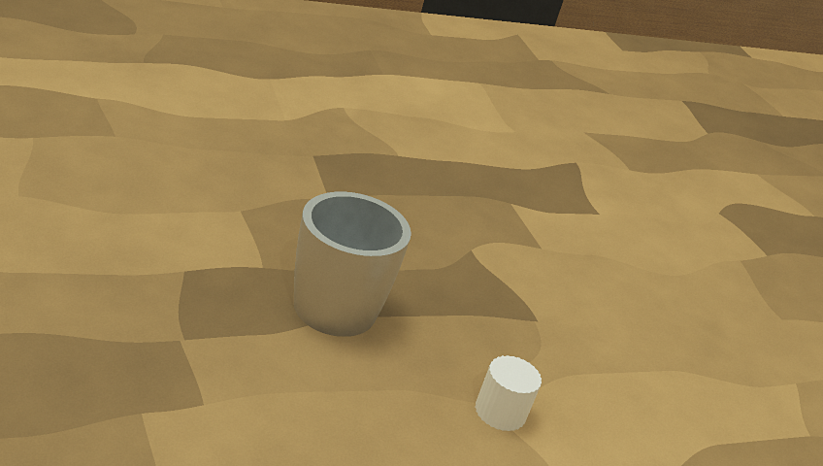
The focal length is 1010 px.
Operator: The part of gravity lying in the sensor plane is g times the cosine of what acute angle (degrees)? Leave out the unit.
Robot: 33
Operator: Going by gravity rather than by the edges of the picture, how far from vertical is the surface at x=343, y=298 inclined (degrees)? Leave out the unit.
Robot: 6
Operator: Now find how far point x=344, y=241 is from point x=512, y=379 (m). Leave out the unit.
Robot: 0.105
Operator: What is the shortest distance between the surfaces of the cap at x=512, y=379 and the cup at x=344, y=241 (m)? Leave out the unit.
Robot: 0.056
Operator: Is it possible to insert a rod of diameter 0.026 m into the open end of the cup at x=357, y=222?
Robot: Yes.
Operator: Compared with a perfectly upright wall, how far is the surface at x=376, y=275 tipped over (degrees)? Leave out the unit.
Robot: 3
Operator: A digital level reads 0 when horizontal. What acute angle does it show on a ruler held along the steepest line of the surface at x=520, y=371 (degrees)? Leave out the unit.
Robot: 0
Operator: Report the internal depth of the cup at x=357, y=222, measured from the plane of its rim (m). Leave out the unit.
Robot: 0.042
